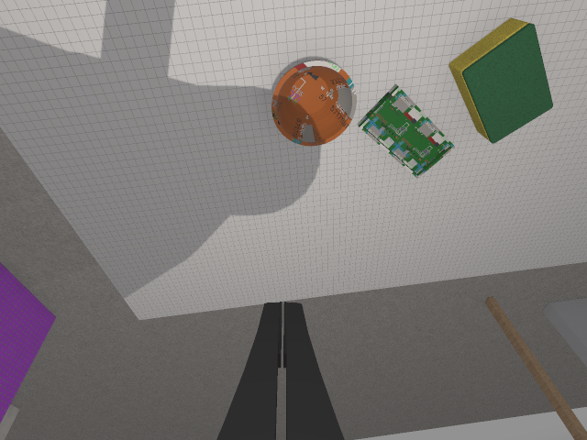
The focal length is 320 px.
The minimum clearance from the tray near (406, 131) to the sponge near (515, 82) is 3.3 centimetres.
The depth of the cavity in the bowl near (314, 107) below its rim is 3.8 centimetres.
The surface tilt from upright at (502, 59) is 90°.
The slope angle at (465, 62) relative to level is 89°.
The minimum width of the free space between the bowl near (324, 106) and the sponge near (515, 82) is 11.7 centimetres.
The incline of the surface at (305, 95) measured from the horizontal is 0°.
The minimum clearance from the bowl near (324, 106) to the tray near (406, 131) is 3.5 centimetres.
